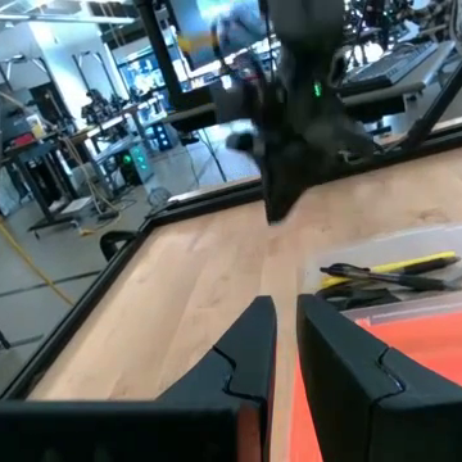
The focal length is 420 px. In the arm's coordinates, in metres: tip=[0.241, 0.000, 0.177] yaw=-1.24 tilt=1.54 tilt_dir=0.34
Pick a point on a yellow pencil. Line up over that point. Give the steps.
Yellow pencil: at (424, 259)
Where the gripper would land: below the picture
Offset right in the picture ≈ 0.129 m
Offset up in the picture ≈ 0.287 m
Picture right, in the arm's axes = (cos(yaw), sin(yaw)) = (cos(-1.24), sin(-1.24)) = (0.325, -0.946)
Picture up, in the arm's axes = (-sin(yaw), cos(yaw)) = (0.946, 0.325)
Move = offset right × picture right + offset up × picture up = 0.129 × (0.325, -0.946) + 0.287 × (0.946, 0.325) = (0.313, -0.029) m
Target = tip + move = (0.241, 0.000) + (0.313, -0.029) = (0.554, -0.029) m
Length of the move = √(0.313² + (-0.029)²) = 0.314 m
Already lined up (within 0.02 m)? 0.314 ≥ 0.02, so no
